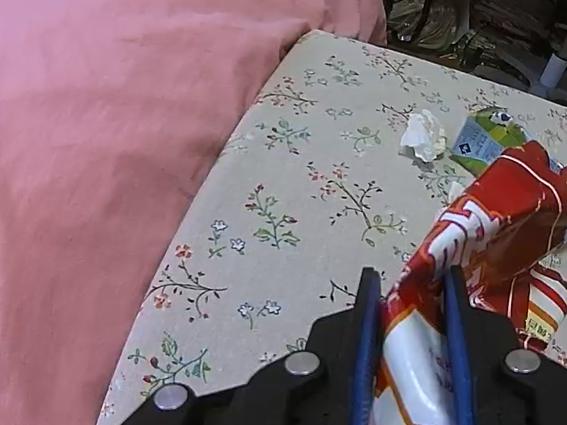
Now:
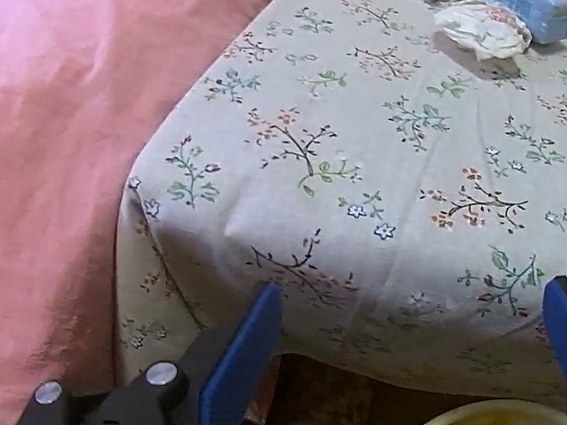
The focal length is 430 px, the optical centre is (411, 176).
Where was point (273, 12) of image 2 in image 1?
[216, 199]
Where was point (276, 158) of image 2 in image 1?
out of view
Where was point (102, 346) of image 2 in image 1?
out of view
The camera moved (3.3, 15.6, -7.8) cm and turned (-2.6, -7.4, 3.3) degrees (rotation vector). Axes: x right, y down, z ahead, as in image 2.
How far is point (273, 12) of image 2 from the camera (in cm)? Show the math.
Same point in image 1: (216, 199)
Lens distortion: too large to triangulate
Estimated depth ≈ 35.3 cm
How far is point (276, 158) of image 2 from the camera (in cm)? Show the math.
Same point in image 1: out of view, so can't triangulate
Estimated depth ≈ 22.5 cm
